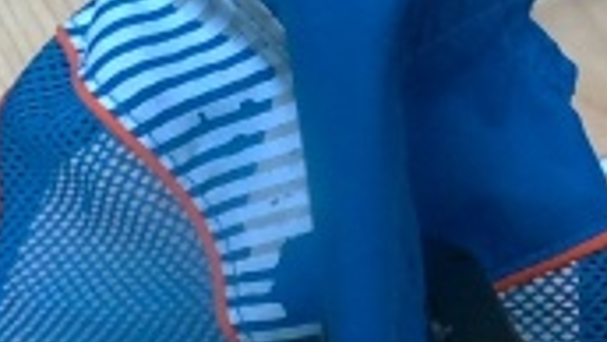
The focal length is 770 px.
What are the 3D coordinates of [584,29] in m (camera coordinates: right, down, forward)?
(0.099, -0.049, 0.277)

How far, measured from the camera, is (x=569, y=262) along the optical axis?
0.12 meters

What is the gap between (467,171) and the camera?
0.389ft

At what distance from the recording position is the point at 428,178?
0.12 meters

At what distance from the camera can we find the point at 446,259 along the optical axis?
0.353 ft

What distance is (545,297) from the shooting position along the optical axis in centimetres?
11.7

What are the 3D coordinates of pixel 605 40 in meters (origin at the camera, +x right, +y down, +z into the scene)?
(0.107, -0.045, 0.276)

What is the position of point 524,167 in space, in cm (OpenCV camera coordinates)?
(3.4, 0.0, 12.0)

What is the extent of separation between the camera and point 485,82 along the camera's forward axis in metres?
0.12

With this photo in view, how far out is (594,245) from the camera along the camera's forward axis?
0.12 meters

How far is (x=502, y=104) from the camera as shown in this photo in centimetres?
12.0

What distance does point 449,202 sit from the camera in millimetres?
119
